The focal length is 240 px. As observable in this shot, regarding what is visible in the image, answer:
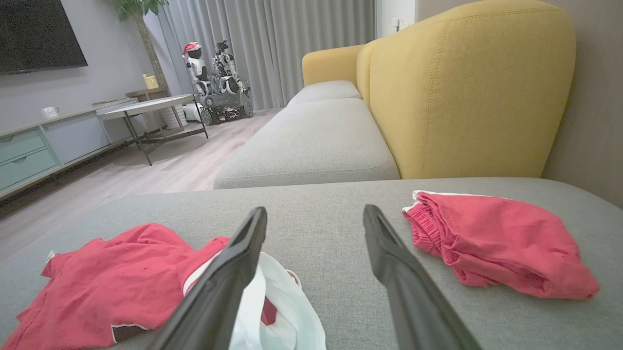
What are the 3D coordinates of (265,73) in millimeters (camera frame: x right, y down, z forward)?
(-705, -1837, 3597)

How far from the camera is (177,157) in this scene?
82.64 inches

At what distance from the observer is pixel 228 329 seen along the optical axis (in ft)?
0.216

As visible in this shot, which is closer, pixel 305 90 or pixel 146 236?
pixel 146 236

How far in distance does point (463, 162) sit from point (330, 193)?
33.2cm

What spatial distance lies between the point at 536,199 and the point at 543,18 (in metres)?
0.343

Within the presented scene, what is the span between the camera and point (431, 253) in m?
0.282

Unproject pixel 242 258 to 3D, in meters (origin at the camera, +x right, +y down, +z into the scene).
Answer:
(-0.023, 0.021, 0.080)

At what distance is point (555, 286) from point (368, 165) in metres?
0.487

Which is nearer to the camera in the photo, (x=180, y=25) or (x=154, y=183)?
(x=154, y=183)

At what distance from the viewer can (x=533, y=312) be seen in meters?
0.216

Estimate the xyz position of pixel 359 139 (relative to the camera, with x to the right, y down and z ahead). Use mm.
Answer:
(158, -182, 782)

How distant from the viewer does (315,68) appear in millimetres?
2730

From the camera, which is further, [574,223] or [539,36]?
[539,36]

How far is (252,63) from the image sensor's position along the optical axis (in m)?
3.538

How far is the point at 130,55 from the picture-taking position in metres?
2.880

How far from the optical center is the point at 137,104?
2.303m

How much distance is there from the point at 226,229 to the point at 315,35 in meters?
3.702

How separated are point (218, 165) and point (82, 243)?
143.5 centimetres

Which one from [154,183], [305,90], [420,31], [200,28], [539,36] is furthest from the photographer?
[200,28]

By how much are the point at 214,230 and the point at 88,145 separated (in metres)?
2.522

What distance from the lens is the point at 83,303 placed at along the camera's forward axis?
264mm

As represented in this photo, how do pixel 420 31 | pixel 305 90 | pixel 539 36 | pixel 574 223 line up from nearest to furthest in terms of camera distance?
pixel 574 223, pixel 539 36, pixel 420 31, pixel 305 90
